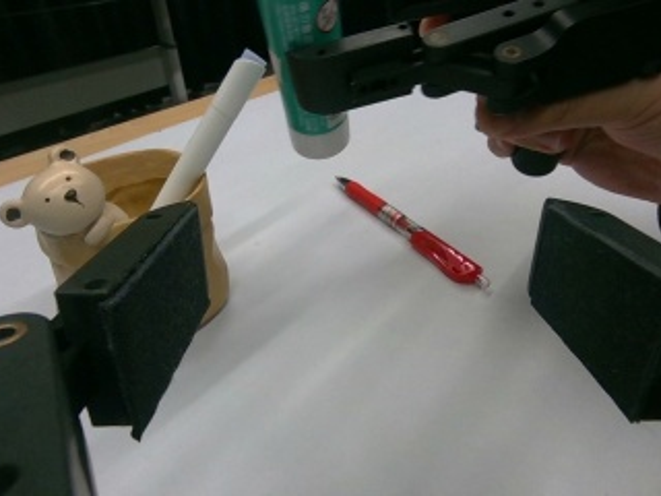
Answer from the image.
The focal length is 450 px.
Can you tell how far the white marker near x=211, y=133 is from the camera? Roughly is fine. Write numbers in words.
=> Twenty centimetres.
Tell me how far into the scene the red pen near x=412, y=236 sits, measured from the camera. Roughly is fine. Write numbers in words.
=> Twenty-nine centimetres.
how far away is the red pen near x=412, y=236 from the white marker near x=211, y=133
Roughly is fine. Write numbers in words.
=> Fourteen centimetres.
Could you estimate how far the surface at x=317, y=288 is from the camera? Roughly is fine. Write numbers in words.
=> Twenty-six centimetres.
How far away from the viewer does the surface at x=296, y=230 sit? Roughly is fine. Write numbers in words.
=> Thirty-one centimetres.
Relative to the surface at x=612, y=242, how far back does the surface at x=653, y=122 sit? Roughly is fine. Write numbers in words.
=> Eight centimetres.
Determine whether the surface at x=350, y=457 is located at a distance greater than 30 centimetres from the camera. Write 1 for yes and 0 for no.
=> 0
